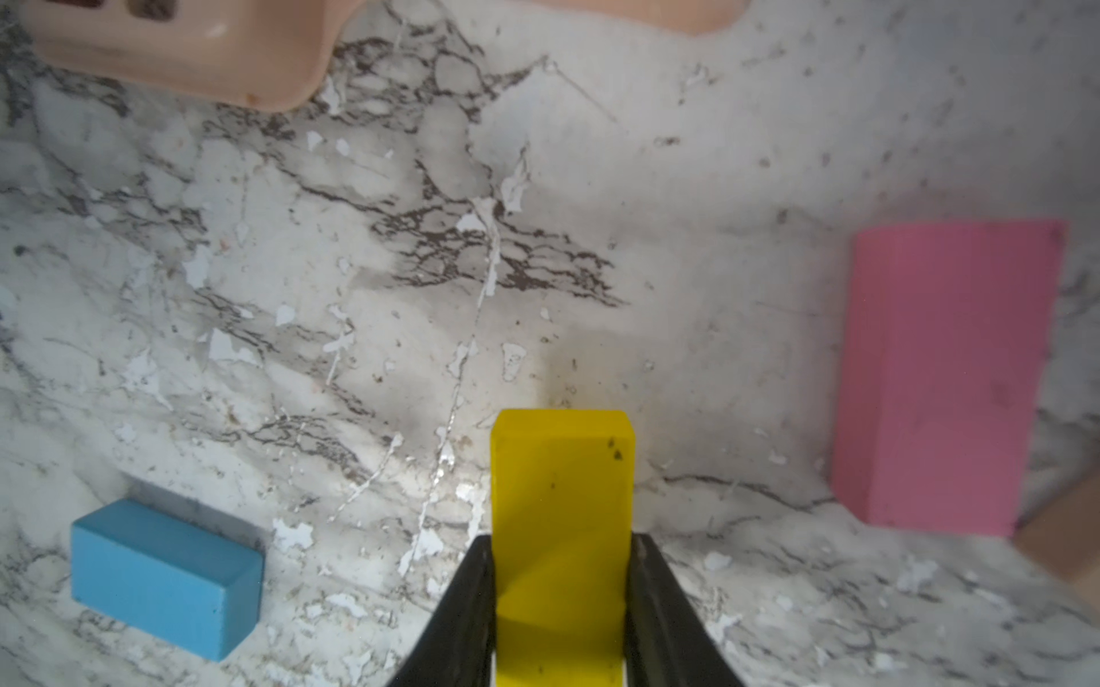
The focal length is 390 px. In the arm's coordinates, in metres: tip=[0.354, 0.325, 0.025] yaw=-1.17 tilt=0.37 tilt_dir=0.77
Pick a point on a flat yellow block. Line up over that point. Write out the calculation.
Flat yellow block: pixel (562, 505)
Where the gripper would land: (554, 561)
Error right in the image ≈ 0.003 m
Error up in the image ≈ 0.020 m
Image right, in the arm's axes = (cos(yaw), sin(yaw)) = (cos(-1.17), sin(-1.17)) = (0.390, -0.921)
Image up, in the arm's axes = (-sin(yaw), cos(yaw)) = (0.921, 0.390)
Move = error right · image right + error up · image up = 0.003 · (0.390, -0.921) + 0.020 · (0.921, 0.390) = (0.020, 0.005) m
Goal = tip + move = (0.354, 0.325) + (0.020, 0.005) = (0.374, 0.330) m
Length of the move = √(0.020² + 0.005²) = 0.021 m
Lined up to begin with (within 0.02 m)? 0.021 ≥ 0.02, so no
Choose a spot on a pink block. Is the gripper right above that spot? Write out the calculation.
Pink block: pixel (940, 380)
Where the gripper would land: (554, 561)
Error right in the image ≈ 0.079 m
Error up in the image ≈ 0.045 m
Image right, in the arm's axes = (cos(yaw), sin(yaw)) = (cos(-1.17), sin(-1.17)) = (0.390, -0.921)
Image up, in the arm's axes = (-sin(yaw), cos(yaw)) = (0.921, 0.390)
Move = error right · image right + error up · image up = 0.079 · (0.390, -0.921) + 0.045 · (0.921, 0.390) = (0.072, -0.055) m
Goal = tip + move = (0.354, 0.325) + (0.072, -0.055) = (0.426, 0.270) m
Length of the move = √(0.072² + (-0.055)²) = 0.091 m
Lined up (within 0.02 m)? 0.091 ≥ 0.02, so no
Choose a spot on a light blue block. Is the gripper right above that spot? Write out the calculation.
Light blue block: pixel (164, 573)
Where the gripper would land: (554, 561)
Error right in the image ≈ -0.123 m
Error up in the image ≈ -0.021 m
Image right, in the arm's axes = (cos(yaw), sin(yaw)) = (cos(-1.17), sin(-1.17)) = (0.390, -0.921)
Image up, in the arm's axes = (-sin(yaw), cos(yaw)) = (0.921, 0.390)
Move = error right · image right + error up · image up = -0.123 · (0.390, -0.921) + (-0.021) · (0.921, 0.390) = (-0.067, 0.105) m
Goal = tip + move = (0.354, 0.325) + (-0.067, 0.105) = (0.287, 0.430) m
Length of the move = √((-0.067)² + 0.105²) = 0.125 m
Lined up (within 0.02 m)? 0.125 ≥ 0.02, so no
